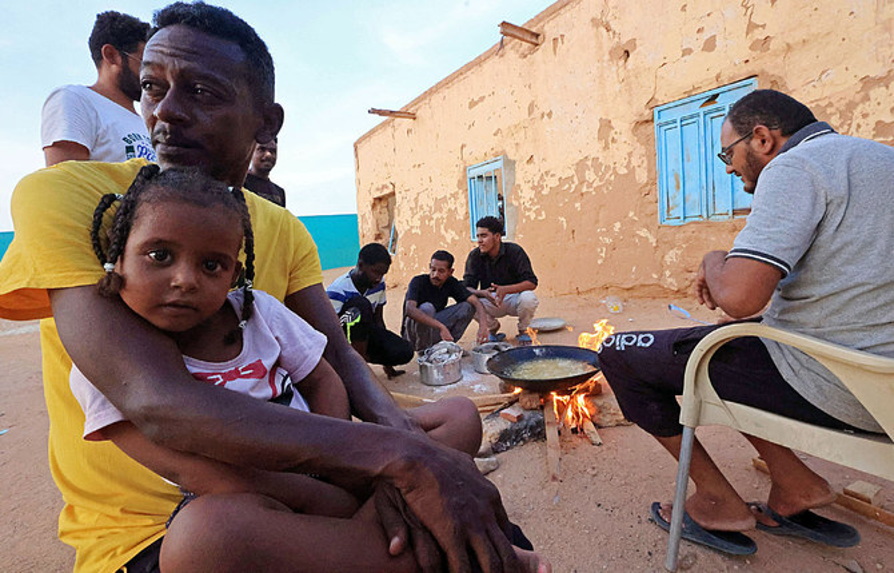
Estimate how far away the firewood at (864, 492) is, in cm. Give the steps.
Edge pixels: (843, 488), (879, 501)
Real size ≈ 17.1 cm
Size in the image = sqrt((879 - 843)^2 + (501 - 488)^2) = 38 px
Focal length ≈ 460 px
Distance = focal length * real size / size in the image = 460 * 17.1 / 38 = 207.0 cm
